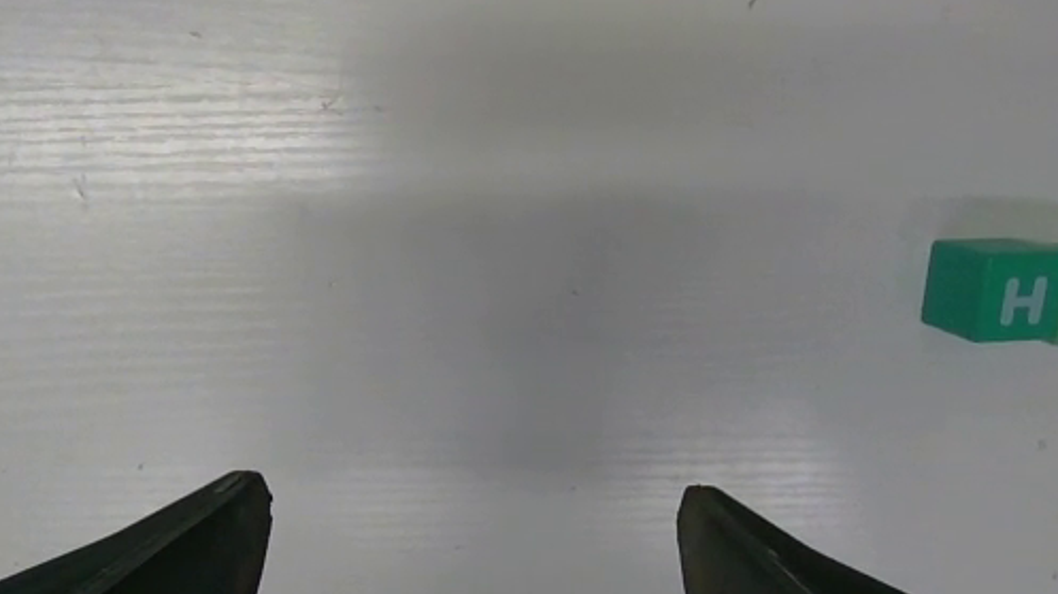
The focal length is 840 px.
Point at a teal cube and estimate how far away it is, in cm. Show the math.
Location: (997, 290)
Endpoints: (989, 341), (1004, 240)
Span in the image = √((1004 − 989)² + (341 − 240)²) = 102 px
Real span ≈ 3.3 cm
Distance = focal length × real span ÷ span in the image = 840 × 3.3 ÷ 102 = 27.2 cm
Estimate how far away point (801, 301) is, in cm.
28.9
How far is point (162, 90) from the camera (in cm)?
24.2
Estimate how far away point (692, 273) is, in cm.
28.1
